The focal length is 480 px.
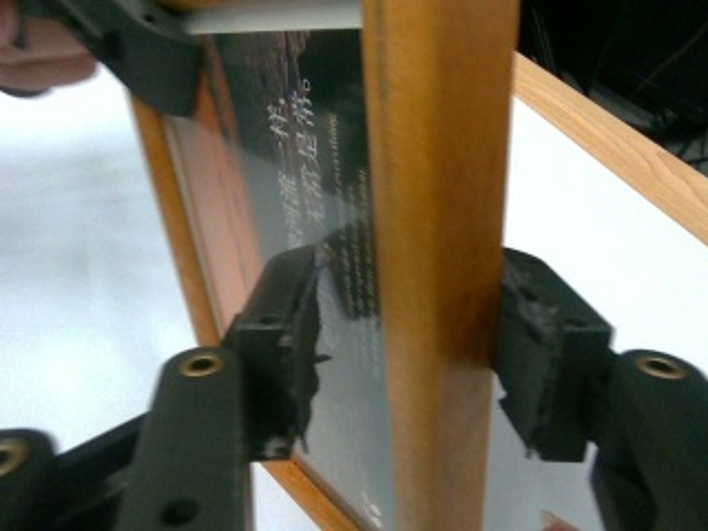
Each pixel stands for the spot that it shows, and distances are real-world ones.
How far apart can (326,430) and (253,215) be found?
70mm

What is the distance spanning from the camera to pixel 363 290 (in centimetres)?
9.0

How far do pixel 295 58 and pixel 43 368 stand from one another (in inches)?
8.73

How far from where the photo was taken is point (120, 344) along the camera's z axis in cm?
23.8

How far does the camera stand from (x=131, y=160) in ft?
1.110

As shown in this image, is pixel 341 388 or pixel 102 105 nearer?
pixel 341 388

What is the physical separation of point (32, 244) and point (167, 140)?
198 millimetres

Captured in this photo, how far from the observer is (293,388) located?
0.076 meters

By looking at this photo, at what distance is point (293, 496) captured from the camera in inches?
7.27

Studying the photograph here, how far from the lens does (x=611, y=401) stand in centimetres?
6.8

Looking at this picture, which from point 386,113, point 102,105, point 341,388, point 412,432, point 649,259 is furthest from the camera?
point 102,105

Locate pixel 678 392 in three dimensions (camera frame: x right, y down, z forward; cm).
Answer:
(4.3, 1.7, 6.3)

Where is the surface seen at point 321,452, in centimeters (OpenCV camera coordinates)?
(-1.1, 6.2, 16.0)

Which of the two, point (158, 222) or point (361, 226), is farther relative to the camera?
point (158, 222)

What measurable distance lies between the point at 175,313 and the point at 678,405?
0.765 ft

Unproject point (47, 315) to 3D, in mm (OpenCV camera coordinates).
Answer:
(-160, 26, 250)

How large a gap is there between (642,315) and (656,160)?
0.181 meters

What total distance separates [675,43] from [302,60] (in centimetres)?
154.1

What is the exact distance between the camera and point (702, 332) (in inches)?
9.52

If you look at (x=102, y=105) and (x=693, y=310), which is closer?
(x=693, y=310)

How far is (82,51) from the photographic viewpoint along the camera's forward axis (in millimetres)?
181

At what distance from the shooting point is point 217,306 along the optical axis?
176 mm

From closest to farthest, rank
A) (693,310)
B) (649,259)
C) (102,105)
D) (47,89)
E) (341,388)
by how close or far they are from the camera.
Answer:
(341,388)
(47,89)
(693,310)
(649,259)
(102,105)
